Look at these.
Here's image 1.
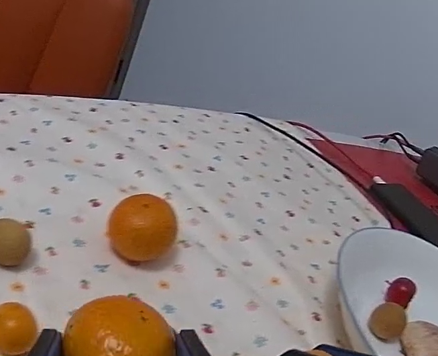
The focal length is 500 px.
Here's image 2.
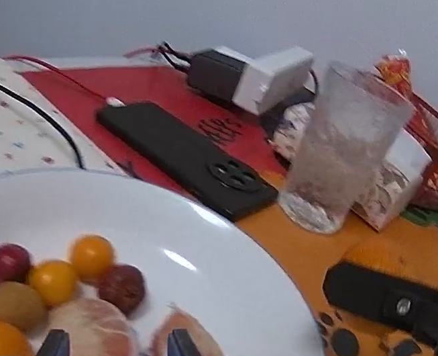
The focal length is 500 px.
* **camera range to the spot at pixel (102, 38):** 1.124 meters
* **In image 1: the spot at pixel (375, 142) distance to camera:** 0.775 meters
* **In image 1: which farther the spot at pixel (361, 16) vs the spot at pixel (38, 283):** the spot at pixel (361, 16)
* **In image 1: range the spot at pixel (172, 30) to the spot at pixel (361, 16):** 0.852 meters
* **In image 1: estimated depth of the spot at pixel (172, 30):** 1.798 meters
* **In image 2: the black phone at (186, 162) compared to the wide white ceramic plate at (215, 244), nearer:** the wide white ceramic plate
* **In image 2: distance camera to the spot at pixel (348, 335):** 0.324 meters
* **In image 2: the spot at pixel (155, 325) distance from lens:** 0.254 meters
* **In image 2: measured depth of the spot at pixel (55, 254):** 0.263 meters
